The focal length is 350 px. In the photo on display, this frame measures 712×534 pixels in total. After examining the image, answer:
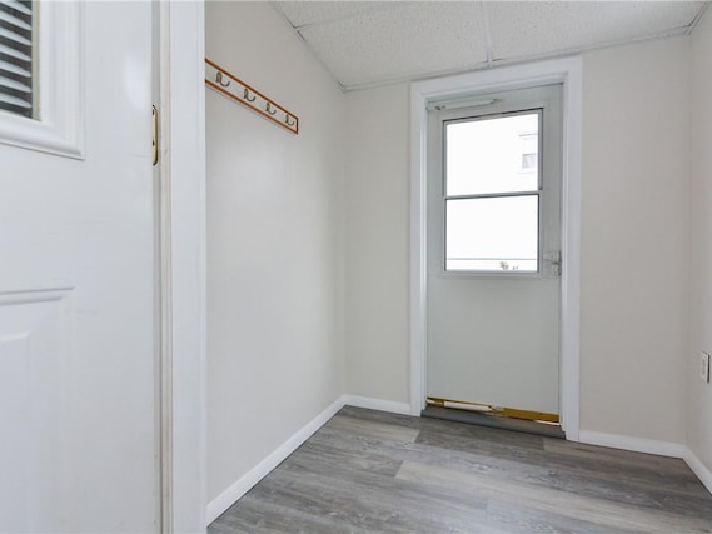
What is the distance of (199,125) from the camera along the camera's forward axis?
29.3 inches

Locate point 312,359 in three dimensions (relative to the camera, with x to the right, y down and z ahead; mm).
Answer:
(-264, 557, 2072)

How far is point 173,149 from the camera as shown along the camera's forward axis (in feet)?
2.23

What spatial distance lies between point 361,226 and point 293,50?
3.70 feet

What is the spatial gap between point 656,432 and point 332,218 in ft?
7.17

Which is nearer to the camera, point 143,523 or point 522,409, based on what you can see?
point 143,523

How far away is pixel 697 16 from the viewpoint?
1691 mm

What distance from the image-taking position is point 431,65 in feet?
6.99

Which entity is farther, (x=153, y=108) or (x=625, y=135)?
(x=625, y=135)

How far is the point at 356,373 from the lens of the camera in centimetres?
246

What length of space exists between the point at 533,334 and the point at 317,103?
1.98 metres

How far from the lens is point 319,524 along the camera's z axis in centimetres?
131

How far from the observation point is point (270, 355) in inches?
66.0

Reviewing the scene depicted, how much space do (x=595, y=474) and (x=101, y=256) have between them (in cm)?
216

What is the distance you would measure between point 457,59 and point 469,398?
7.04ft

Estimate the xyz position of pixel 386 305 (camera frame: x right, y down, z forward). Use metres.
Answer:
(0.21, 0.27, 2.39)

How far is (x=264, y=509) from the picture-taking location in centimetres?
139

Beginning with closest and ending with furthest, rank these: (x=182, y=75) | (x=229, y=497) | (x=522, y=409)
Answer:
(x=182, y=75) → (x=229, y=497) → (x=522, y=409)

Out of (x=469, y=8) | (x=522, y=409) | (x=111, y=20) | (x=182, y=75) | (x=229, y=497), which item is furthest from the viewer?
(x=522, y=409)

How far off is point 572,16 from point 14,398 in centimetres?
241

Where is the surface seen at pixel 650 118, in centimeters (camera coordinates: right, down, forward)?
(158, -80, 187)

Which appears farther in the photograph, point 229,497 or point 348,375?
point 348,375

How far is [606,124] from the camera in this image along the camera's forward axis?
6.37 feet
